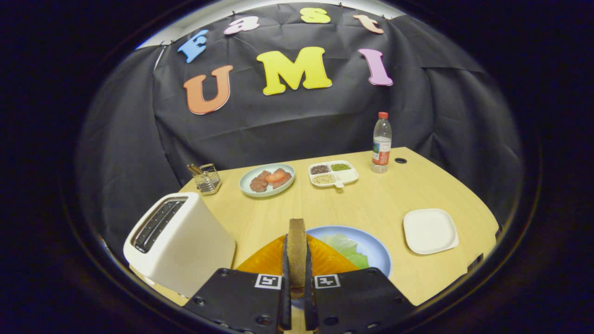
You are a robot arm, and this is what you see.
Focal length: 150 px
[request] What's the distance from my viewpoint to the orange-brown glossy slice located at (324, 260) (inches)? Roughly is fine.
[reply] 3 in
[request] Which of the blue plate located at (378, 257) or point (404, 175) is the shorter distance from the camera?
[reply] the blue plate located at (378, 257)
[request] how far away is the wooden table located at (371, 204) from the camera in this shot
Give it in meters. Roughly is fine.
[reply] 0.35 m
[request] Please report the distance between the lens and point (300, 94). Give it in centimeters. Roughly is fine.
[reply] 67 cm
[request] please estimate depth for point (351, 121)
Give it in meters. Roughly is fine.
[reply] 0.74 m
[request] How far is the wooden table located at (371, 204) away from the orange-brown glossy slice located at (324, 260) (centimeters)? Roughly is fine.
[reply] 31 cm
